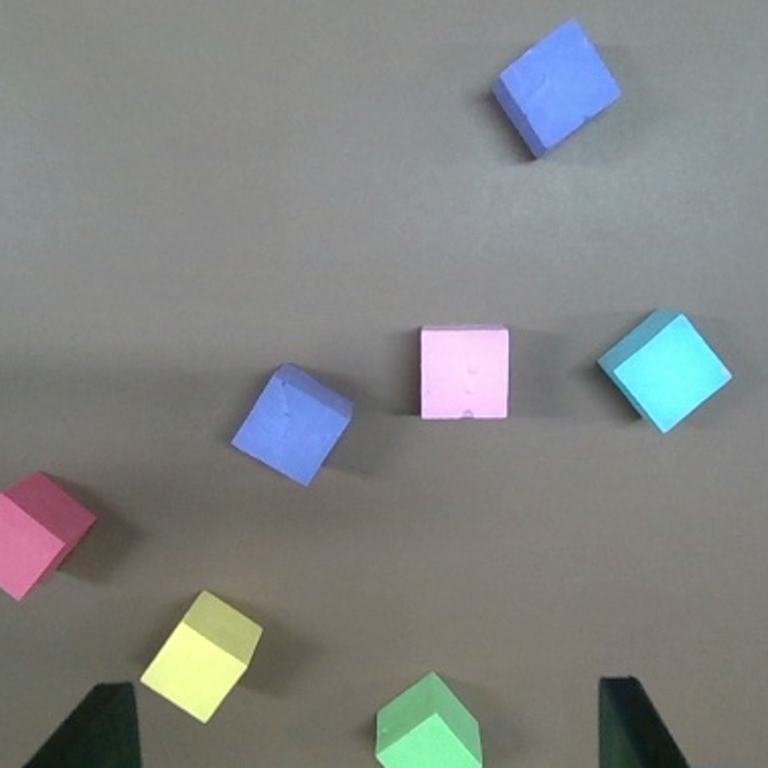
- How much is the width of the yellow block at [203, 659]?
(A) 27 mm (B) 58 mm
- (B) 58 mm
